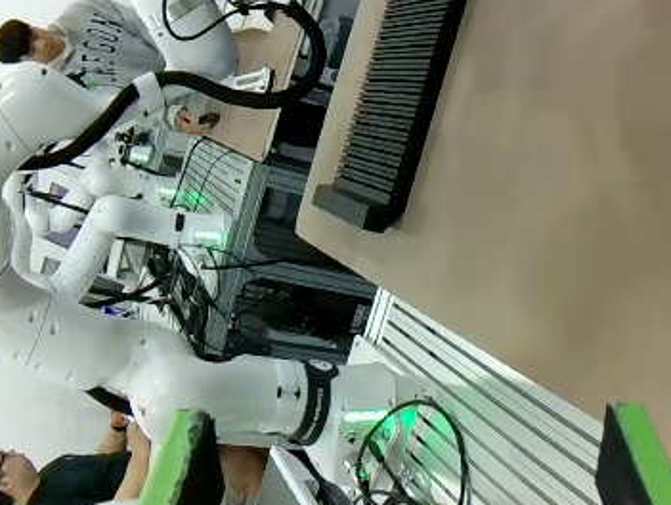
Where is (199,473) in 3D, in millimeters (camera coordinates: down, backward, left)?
(41, -123, 26)

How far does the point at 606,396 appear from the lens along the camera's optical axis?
0.500 metres

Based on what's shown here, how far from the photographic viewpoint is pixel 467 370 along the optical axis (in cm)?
90.3

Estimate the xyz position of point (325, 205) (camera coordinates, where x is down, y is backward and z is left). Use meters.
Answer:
(-0.064, -0.945, 0.014)

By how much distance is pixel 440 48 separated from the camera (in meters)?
0.803

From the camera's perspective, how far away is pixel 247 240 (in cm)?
206.2

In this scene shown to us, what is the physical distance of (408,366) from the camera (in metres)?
1.029

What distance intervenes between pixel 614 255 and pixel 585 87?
6.56 inches

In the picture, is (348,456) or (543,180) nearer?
(543,180)

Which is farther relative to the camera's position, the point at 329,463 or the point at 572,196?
the point at 329,463

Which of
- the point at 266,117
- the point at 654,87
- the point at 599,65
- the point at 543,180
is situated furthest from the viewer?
the point at 266,117

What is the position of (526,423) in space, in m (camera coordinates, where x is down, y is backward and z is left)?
(0.205, -0.778, -0.224)

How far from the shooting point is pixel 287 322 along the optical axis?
102.03 inches

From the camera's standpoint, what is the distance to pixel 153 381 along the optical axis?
855 millimetres

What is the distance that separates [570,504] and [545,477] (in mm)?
50

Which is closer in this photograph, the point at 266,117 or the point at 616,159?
the point at 616,159

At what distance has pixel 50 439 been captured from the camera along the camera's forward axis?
4.475 m

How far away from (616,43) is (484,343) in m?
0.309

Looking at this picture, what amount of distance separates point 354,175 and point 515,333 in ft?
1.266

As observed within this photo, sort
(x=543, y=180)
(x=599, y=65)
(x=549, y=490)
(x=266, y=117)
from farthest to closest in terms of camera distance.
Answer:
(x=266, y=117) > (x=549, y=490) > (x=543, y=180) > (x=599, y=65)

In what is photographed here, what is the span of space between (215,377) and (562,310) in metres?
0.495

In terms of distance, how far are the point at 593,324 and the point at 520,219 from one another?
0.145m

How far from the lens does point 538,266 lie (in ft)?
1.977
